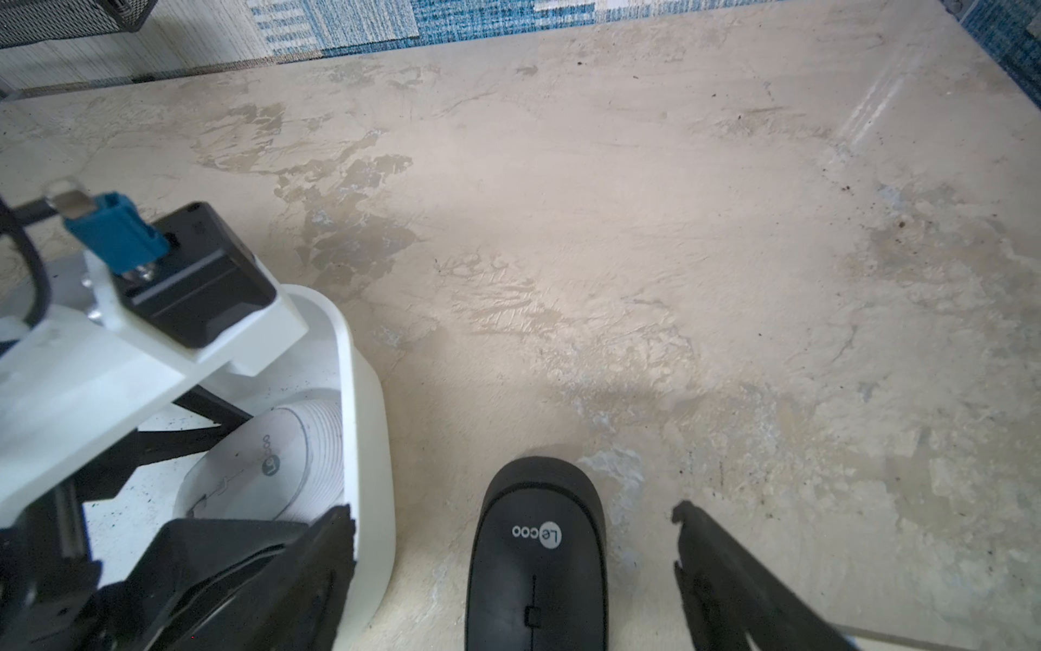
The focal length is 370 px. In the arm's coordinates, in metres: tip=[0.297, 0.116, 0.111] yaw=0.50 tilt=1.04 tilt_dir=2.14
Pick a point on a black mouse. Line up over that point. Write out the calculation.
Black mouse: pixel (537, 593)
Going straight down, the gripper lands at: (537, 548)
Gap right in the picture ~ 0.000 m
Gap up in the picture ~ -0.013 m
Picture right, in the arm's axes = (cos(yaw), sin(yaw)) = (cos(0.50), sin(0.50)) = (0.878, 0.479)
Picture up, in the arm's axes = (-sin(yaw), cos(yaw)) = (-0.479, 0.878)
Move = gap right * picture right + gap up * picture up = 0.000 * (0.878, 0.479) + (-0.013) * (-0.479, 0.878) = (0.006, -0.011) m
Target = tip + move = (0.297, 0.116) + (0.006, -0.011) = (0.303, 0.105) m
Distance to move = sqrt(0.006**2 + (-0.011)**2) = 0.013 m
Lined up to begin with (within 0.02 m)? 0.013 < 0.02, so yes
